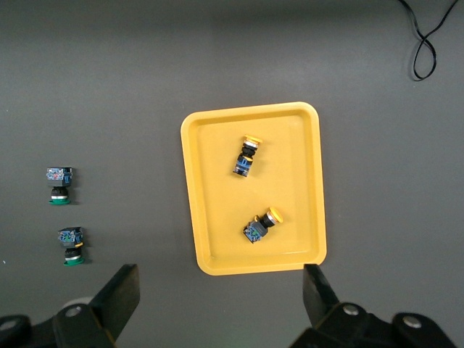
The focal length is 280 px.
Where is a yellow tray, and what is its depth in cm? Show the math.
Location: (284, 179)
Edge pixels: (247, 107), (264, 271)
Size in pixels = sqrt((264 - 247)^2 + (271 - 107)^2) = 165 px
Physical size ≈ 33.3 cm
Distance = focal length * physical size / size in pixels = 280 * 33.3 / 165 = 56.5 cm
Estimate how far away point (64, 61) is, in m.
0.569
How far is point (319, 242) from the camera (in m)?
0.570
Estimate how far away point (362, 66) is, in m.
0.541
